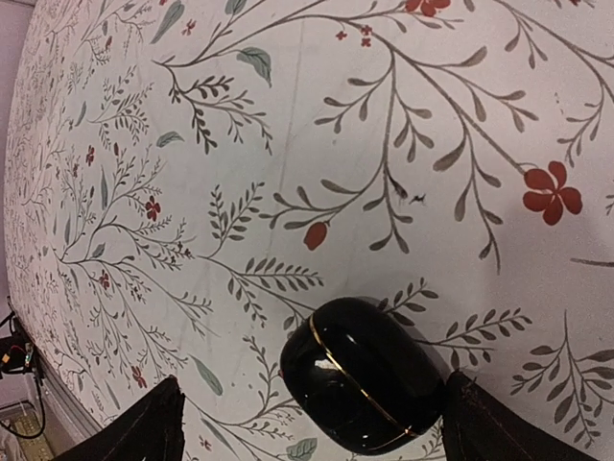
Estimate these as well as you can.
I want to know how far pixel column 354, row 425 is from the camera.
Pixel column 354, row 425 has a depth from the camera of 3.5in.
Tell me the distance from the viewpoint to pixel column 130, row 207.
The camera is separated from pixel column 130, row 207 by 7.0in.
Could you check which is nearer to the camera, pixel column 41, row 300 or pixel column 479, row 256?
Pixel column 41, row 300 and pixel column 479, row 256 differ in depth, and the closer of them is pixel column 479, row 256.
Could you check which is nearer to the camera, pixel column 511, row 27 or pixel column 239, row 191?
Looking at pixel column 511, row 27 and pixel column 239, row 191, the camera sits closer to pixel column 511, row 27.
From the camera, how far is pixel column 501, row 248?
The camera depth at pixel column 501, row 248 is 3.3in.
